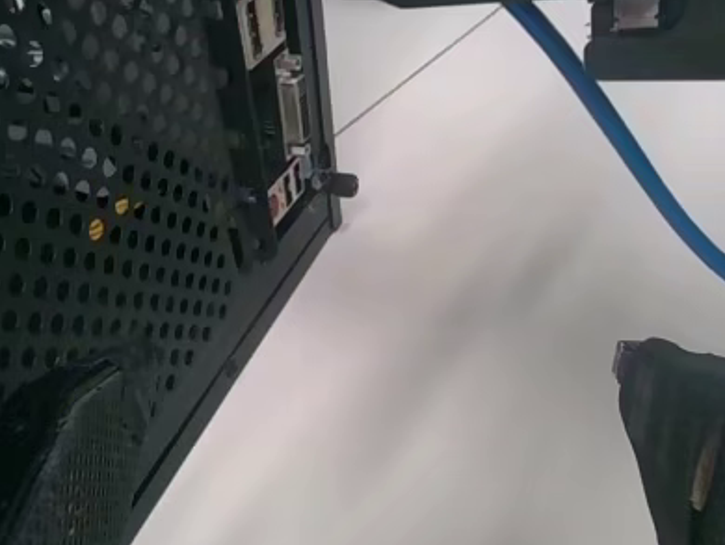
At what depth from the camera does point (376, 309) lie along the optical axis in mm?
273

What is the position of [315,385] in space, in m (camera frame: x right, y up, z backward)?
(-0.016, -0.038, -0.247)

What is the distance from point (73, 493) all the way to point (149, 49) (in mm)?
134

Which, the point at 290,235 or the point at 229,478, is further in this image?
the point at 290,235

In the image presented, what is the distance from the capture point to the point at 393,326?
0.872 ft

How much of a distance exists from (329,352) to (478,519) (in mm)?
82

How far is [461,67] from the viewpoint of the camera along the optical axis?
41.3 centimetres

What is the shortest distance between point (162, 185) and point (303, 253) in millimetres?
99

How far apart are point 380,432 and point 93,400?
158mm

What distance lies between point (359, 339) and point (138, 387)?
0.17m

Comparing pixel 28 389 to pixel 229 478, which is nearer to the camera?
pixel 28 389

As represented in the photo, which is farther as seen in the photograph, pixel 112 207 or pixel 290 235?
pixel 290 235

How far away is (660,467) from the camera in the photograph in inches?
3.51

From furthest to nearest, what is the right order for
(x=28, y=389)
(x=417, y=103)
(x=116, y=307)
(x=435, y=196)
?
1. (x=417, y=103)
2. (x=435, y=196)
3. (x=116, y=307)
4. (x=28, y=389)

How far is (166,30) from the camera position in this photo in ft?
0.60

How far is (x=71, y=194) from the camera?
0.526 ft

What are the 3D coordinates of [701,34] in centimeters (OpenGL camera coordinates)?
(6.3, 4.4, -14.0)

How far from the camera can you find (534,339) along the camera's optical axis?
0.26 m

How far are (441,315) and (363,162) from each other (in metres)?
0.11

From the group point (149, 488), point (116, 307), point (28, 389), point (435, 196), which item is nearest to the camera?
point (28, 389)

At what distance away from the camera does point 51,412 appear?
0.07 m

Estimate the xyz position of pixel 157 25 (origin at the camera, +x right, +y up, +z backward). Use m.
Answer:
(-0.050, 0.061, -0.179)

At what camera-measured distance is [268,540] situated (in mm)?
202
